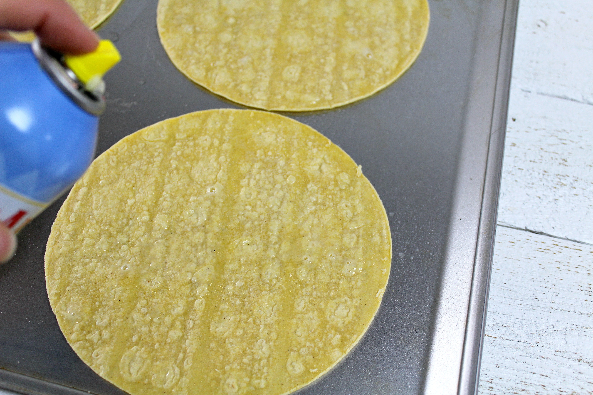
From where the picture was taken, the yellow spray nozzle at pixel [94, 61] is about 20.3 cm away.
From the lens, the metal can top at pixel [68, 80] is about 20.2 cm away.
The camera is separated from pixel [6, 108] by 19.4 cm.
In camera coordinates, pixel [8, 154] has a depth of 19.6 cm.
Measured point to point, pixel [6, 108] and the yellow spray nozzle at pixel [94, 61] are 3.1 cm apart.
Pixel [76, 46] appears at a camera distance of 20.1 cm.
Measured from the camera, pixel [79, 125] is 20.9 cm away.
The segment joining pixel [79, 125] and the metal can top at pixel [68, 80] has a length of 1.6 cm.
